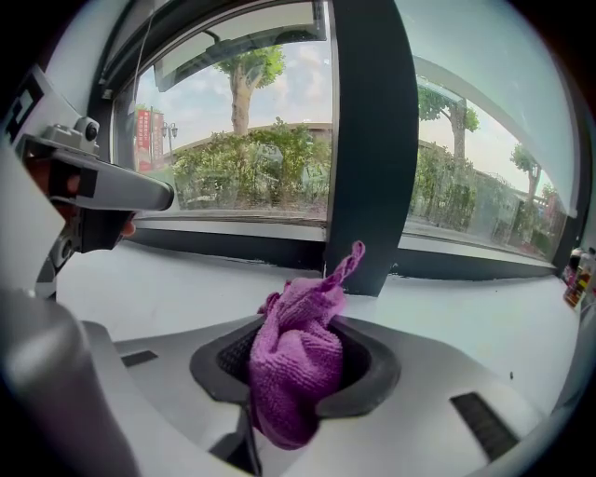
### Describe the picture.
A fisheye view shows a grey device holding a bunched purple cloth above a white surface, with large windows looking out on trees and bushes.

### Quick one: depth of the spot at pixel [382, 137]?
9.3 centimeters

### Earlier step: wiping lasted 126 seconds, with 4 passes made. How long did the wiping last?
126 seconds

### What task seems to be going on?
A gripper seems to be handling a cloth, perhaps to wipe the white surface by the window.

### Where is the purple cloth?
The purple cloth is in the black-rimmed opening of the grey gripper, in front of the window.

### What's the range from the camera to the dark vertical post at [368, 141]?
9.7 centimeters

